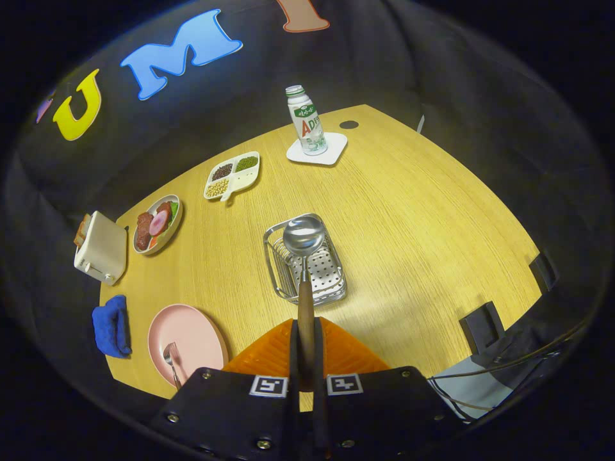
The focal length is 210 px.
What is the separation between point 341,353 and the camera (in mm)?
93

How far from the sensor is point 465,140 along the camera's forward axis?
0.403 m

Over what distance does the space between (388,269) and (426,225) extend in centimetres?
11.1

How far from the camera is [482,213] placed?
0.892ft

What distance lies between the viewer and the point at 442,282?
0.781ft

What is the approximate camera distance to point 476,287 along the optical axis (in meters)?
0.212

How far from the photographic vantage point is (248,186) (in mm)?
456

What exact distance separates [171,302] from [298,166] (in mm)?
450

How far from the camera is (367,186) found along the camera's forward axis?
374 millimetres

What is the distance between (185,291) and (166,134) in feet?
1.729

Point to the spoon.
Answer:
(303, 256)

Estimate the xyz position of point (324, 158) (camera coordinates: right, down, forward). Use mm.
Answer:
(39, -189, 446)

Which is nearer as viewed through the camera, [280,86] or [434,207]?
[434,207]

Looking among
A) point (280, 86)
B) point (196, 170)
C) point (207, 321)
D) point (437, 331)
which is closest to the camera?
point (437, 331)

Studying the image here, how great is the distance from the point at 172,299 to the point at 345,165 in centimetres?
49.5

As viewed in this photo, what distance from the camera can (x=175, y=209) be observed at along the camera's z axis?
475 millimetres

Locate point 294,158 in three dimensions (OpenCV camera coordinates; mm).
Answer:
(-32, -202, 476)

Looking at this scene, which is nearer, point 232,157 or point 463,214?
point 463,214
